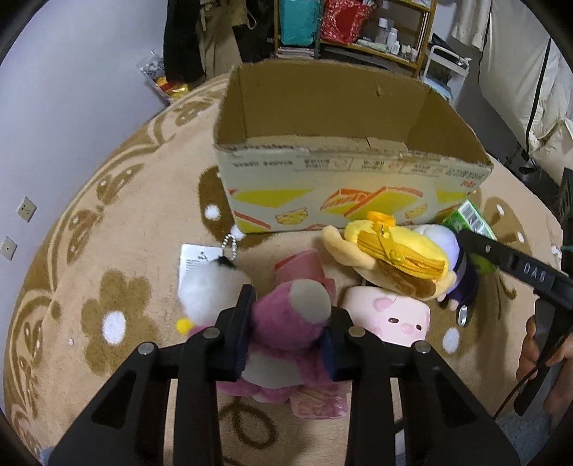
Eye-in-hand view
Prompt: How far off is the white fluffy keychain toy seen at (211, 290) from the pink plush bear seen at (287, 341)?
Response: I get 86mm.

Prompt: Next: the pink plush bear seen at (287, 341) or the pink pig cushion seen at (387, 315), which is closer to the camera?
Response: That's the pink plush bear.

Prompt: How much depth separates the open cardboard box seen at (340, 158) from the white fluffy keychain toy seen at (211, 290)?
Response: Approximately 25mm.

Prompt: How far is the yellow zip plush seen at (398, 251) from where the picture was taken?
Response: The depth is 116mm.

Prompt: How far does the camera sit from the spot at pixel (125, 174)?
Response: 271mm, roughly.

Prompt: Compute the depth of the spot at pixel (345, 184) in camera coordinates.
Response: 148mm from the camera.

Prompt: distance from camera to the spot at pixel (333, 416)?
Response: That's 112mm.

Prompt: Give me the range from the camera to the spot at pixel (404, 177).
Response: About 140mm.

